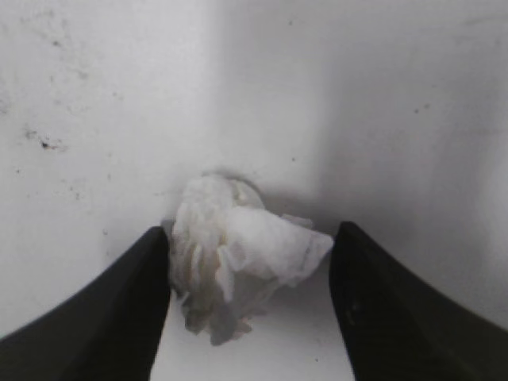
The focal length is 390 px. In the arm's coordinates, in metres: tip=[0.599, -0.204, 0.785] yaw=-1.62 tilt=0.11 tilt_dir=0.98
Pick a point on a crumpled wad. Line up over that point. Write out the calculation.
Crumpled wad: pixel (234, 254)
Going straight down, the gripper lands at: (251, 257)
Offset right in the image ≈ -0.004 m
Offset up in the image ≈ 0.008 m
Image right, in the arm's axes = (cos(yaw), sin(yaw)) = (cos(-1.62), sin(-1.62)) = (-0.049, -0.999)
Image up, in the arm's axes = (-sin(yaw), cos(yaw)) = (0.999, -0.049)
Move = offset right * image right + offset up * image up = -0.004 * (-0.049, -0.999) + 0.008 * (0.999, -0.049) = (0.008, 0.004) m
Goal = tip + move = (0.599, -0.204) + (0.008, 0.004) = (0.607, -0.200) m
Distance to move = sqrt(0.008^2 + 0.004^2) = 0.009 m
Lined up to begin with (within 0.02 m)? 0.009 < 0.02, so yes
